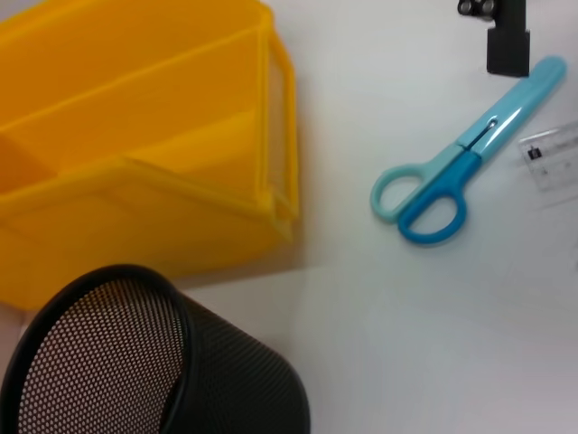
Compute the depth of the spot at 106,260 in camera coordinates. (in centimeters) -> 29.7
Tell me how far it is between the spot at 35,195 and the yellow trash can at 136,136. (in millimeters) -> 163
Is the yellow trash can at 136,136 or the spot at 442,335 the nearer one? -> spot at 442,335
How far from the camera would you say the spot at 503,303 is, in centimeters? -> 24.4
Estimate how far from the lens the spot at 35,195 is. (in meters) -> 0.234
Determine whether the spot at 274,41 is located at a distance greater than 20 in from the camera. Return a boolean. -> False
